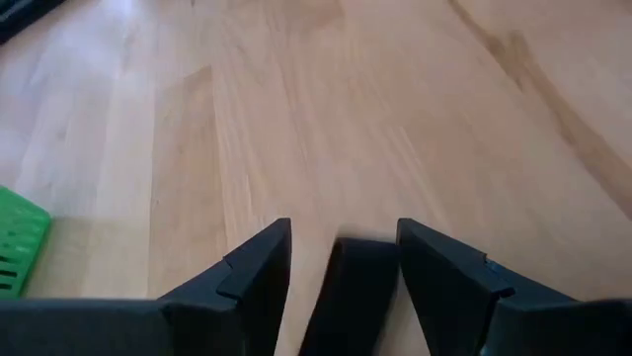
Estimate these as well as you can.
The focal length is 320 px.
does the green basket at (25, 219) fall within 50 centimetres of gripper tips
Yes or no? Yes
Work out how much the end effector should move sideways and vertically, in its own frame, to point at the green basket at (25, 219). Left: 19.4 centimetres, then down: 3.5 centimetres
